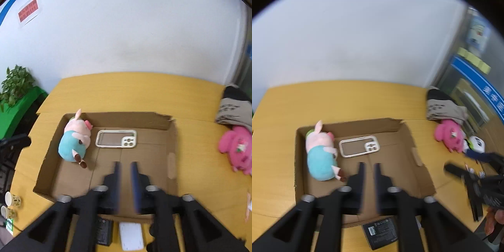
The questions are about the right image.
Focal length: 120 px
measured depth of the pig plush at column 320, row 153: 314 mm.
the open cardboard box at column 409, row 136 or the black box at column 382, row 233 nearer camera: The black box.
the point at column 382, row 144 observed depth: 508 mm.
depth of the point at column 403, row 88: 887 mm.
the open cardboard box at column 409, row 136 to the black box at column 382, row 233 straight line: 384 mm.
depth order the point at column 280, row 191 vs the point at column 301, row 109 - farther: The point at column 301, row 109.
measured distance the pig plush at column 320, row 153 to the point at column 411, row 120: 516 mm.
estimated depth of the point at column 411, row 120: 669 mm.
